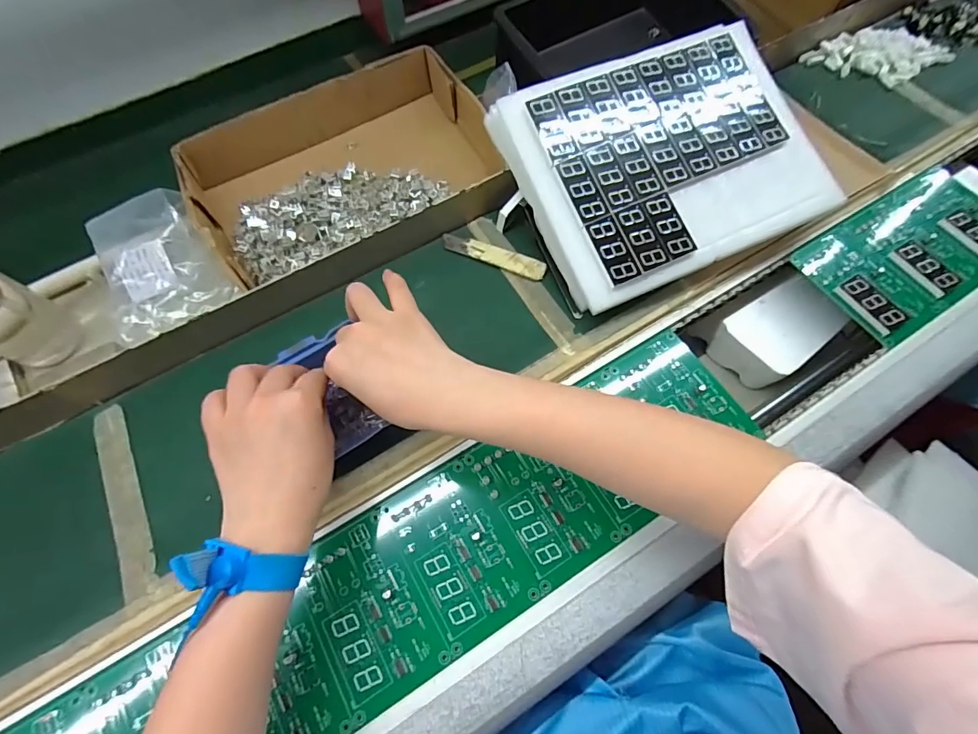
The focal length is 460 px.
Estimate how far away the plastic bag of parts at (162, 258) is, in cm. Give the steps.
Edge pixels: (126, 201), (185, 324)
Real size parallel to the image plane ~ 16.3 cm
Apparent size = sqrt((185 - 126)**2 + (324 - 201)**2) = 136 px
Depth = focal length * real size / apparent size = 460 * 16.3 / 136 = 55.1 cm
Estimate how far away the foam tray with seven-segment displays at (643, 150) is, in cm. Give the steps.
Edge pixels: (534, 218), (789, 105)
Real size parallel to the image plane ~ 26.1 cm
Apparent size = sqrt((789 - 534)**2 + (218 - 105)**2) = 279 px
Depth = focal length * real size / apparent size = 460 * 26.1 / 279 = 43.0 cm
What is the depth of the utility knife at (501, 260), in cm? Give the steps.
Edge pixels: (442, 237), (545, 274)
Real size parallel to the image plane ~ 10.9 cm
Apparent size = sqrt((545 - 442)**2 + (274 - 237)**2) = 109 px
Depth = focal length * real size / apparent size = 460 * 10.9 / 109 = 46.0 cm
